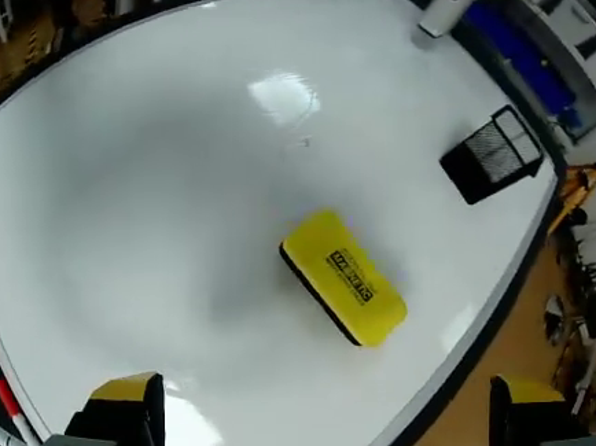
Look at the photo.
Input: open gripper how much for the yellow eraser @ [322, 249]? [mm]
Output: ~50 millimeters.
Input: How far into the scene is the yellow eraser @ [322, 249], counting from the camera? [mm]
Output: ~217 millimeters.
